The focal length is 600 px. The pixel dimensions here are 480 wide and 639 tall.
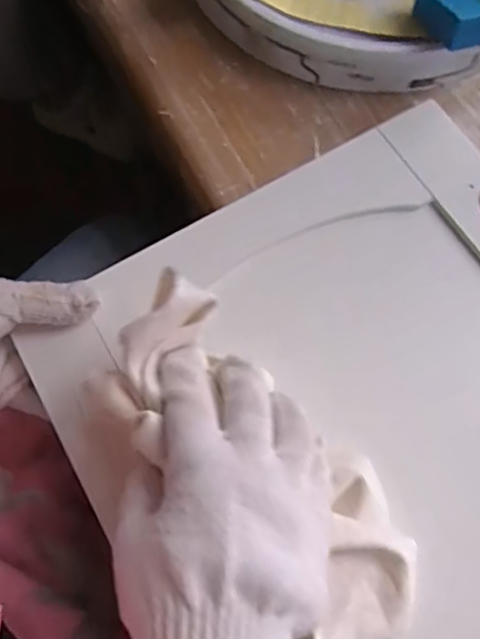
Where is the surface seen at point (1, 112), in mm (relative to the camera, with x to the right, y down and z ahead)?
(-402, -349, 957)

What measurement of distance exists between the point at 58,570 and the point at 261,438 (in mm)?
239

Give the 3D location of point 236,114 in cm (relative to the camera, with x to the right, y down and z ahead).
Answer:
(-0.4, -15.4, 44.1)

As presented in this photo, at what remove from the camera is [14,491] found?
43.0cm

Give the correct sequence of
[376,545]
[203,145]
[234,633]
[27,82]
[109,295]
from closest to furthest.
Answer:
[234,633], [376,545], [109,295], [203,145], [27,82]

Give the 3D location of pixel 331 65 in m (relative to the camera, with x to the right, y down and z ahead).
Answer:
(0.066, -0.185, 0.433)

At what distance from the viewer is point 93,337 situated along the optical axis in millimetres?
370

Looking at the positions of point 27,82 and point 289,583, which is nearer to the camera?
point 289,583

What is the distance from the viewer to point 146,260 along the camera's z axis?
39.0cm

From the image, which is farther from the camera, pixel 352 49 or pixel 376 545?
pixel 352 49

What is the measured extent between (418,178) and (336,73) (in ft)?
0.334

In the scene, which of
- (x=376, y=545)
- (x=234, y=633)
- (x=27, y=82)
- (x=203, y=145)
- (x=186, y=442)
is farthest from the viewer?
(x=27, y=82)

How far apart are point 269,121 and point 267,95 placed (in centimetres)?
2.2

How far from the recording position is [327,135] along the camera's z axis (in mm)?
442

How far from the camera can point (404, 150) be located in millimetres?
421

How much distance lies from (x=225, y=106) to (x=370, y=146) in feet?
0.358

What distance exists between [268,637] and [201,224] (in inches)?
9.66

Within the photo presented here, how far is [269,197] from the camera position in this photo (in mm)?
406

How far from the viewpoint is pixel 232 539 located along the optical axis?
242 mm

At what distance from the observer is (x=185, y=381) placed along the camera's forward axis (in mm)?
296

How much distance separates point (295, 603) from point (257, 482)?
48mm

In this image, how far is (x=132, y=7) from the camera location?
1.528ft

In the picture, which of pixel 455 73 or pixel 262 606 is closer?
pixel 262 606
